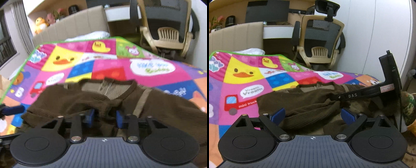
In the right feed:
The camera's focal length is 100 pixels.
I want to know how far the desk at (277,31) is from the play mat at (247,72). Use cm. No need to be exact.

86 centimeters

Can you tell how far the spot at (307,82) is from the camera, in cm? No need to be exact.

36 centimeters

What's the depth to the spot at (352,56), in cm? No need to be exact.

97 centimeters

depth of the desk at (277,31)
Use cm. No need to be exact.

101 centimeters

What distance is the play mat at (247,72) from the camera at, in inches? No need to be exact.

16 inches

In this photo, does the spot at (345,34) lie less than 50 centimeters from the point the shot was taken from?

No

